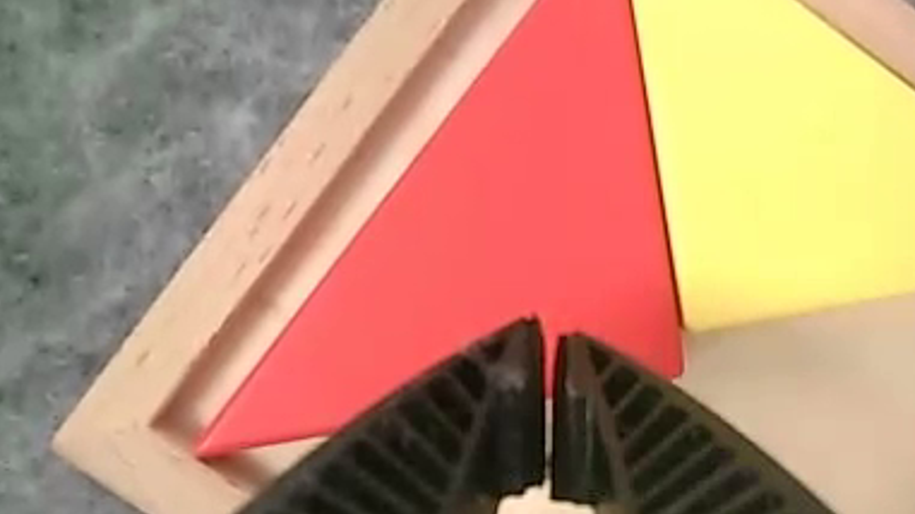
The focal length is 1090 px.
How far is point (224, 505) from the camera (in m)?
0.149
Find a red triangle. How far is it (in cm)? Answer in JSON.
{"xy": [527, 212], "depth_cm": 15.4}
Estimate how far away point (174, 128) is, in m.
0.160
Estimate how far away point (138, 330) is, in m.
0.150
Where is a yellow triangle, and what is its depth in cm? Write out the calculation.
Position in the image: (822, 183)
Edges: (682, 306), (871, 58)
Span in pixels = sqrt((871 - 682)^2 + (306 - 58)^2) = 312 px
Real span: about 4.7 cm
Depth = focal length * real span / span in pixels = 1090 * 4.7 / 312 = 16.4 cm
